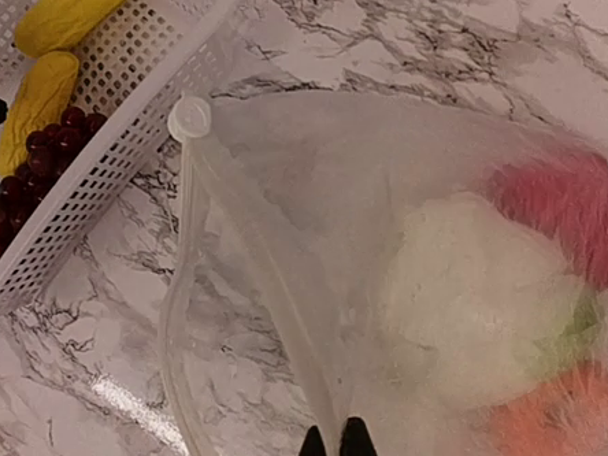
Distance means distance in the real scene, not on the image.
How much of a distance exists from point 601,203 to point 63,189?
339mm

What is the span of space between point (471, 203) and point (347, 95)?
121mm

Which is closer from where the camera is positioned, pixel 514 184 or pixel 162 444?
pixel 514 184

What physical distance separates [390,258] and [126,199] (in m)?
0.21

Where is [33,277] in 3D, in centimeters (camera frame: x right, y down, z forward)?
(-20.7, 3.9, 32.0)

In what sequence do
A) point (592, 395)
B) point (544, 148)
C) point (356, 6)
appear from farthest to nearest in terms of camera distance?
point (356, 6)
point (544, 148)
point (592, 395)

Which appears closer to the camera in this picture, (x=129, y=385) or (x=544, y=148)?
(x=544, y=148)

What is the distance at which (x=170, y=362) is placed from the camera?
0.33m

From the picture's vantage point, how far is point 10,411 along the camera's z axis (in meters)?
0.36

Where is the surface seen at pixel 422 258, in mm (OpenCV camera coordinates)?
(72, 19, 283)

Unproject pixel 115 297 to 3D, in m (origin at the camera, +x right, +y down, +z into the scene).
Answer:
(-0.147, 0.056, 0.349)

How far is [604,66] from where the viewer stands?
29.6cm

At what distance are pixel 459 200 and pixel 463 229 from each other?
22 mm

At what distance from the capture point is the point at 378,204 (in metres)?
0.31

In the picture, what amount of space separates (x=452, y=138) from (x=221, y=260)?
0.600 ft

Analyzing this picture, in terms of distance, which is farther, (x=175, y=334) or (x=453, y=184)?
(x=175, y=334)

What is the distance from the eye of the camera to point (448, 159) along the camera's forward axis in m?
0.30

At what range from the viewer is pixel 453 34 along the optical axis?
32.5 centimetres

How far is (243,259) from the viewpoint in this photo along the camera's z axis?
33.0 cm

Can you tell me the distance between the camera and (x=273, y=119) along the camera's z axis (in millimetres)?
338

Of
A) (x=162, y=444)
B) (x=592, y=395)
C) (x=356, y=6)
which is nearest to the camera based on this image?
(x=592, y=395)

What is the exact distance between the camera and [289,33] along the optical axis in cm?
35.3

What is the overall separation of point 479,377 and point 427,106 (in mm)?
187
